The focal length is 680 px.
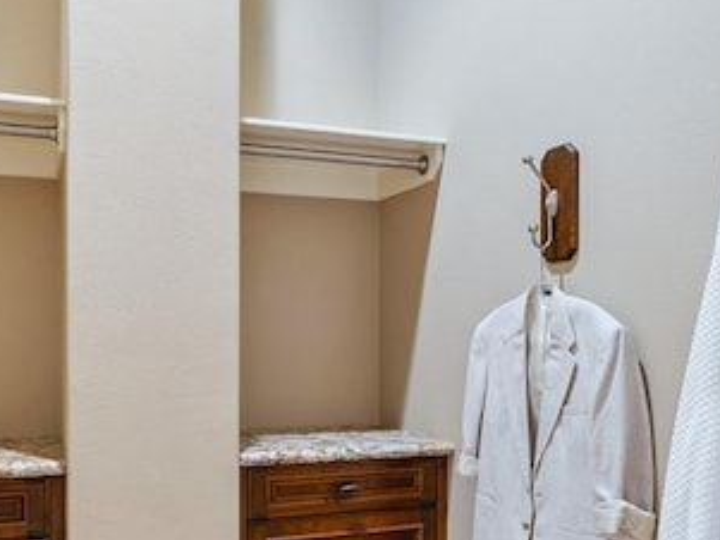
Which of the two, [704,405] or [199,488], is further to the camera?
[199,488]

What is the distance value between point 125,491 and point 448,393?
106 centimetres

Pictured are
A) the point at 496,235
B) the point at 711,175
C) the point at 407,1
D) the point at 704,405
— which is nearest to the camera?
the point at 704,405

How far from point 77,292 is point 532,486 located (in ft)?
4.13

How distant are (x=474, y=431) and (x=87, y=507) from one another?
1.09 metres

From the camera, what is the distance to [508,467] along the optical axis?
183 centimetres

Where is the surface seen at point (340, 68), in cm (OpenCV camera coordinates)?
(-10, -78, 276)

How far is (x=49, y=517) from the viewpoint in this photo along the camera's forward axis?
1628 mm

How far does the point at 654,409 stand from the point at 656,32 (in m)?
0.81

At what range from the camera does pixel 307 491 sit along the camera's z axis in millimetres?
1956

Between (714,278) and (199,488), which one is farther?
(199,488)

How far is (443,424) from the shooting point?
7.33ft

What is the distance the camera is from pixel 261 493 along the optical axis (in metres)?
1.89

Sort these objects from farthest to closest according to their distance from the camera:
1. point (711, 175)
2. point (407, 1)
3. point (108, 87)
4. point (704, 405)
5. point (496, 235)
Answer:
1. point (407, 1)
2. point (496, 235)
3. point (108, 87)
4. point (711, 175)
5. point (704, 405)

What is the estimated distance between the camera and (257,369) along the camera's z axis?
97.1 inches

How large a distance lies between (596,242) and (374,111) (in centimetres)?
131

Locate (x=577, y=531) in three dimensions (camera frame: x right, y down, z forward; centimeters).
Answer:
(49, 61, 161)

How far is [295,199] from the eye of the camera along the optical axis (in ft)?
8.50

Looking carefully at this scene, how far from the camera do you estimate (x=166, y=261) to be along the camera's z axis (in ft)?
5.78

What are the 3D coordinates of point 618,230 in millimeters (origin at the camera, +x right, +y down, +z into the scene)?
(568, -79, 1667)

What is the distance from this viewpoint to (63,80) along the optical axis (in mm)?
1761

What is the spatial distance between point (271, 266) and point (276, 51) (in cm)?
83
